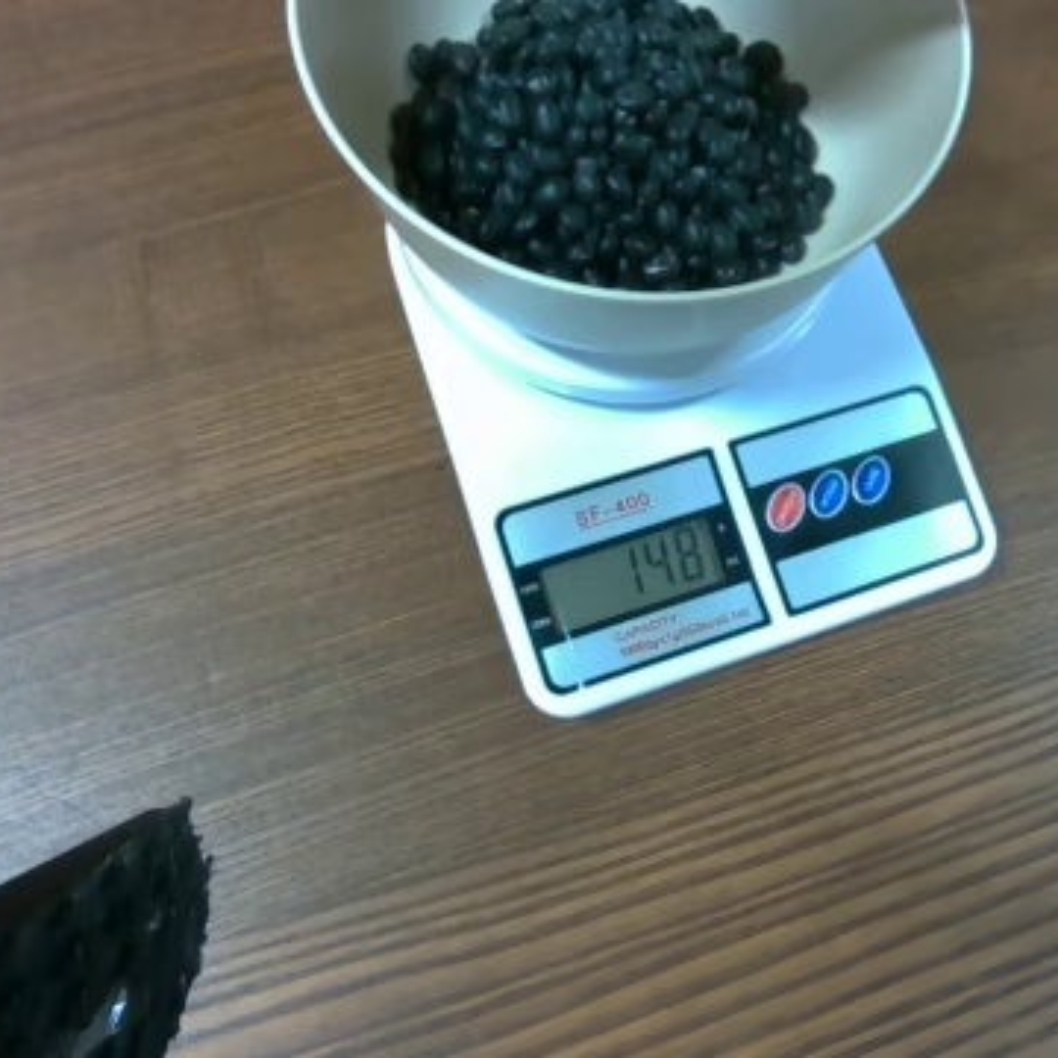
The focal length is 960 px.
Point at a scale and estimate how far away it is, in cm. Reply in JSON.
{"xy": [721, 495], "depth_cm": 28.6}
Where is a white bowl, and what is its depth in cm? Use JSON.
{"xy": [880, 54], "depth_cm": 27.5}
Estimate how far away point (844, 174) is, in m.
0.289
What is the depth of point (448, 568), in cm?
29.2
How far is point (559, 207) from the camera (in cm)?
26.3
